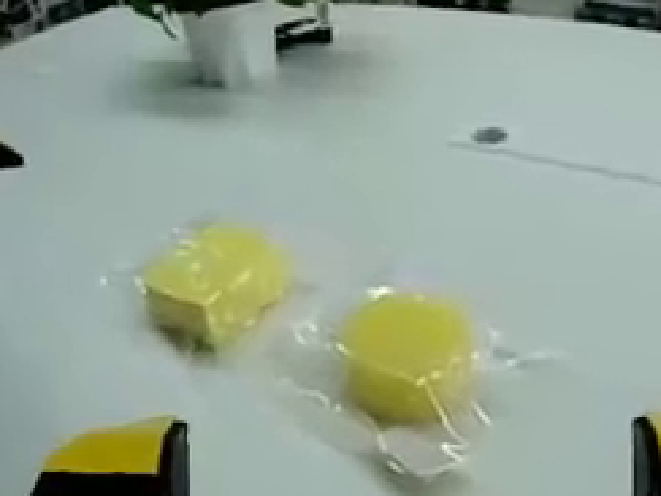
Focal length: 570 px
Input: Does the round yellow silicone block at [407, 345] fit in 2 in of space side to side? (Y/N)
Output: N
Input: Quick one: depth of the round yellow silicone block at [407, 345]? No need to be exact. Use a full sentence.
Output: The camera sees the round yellow silicone block at [407, 345] at a depth of 12 in.
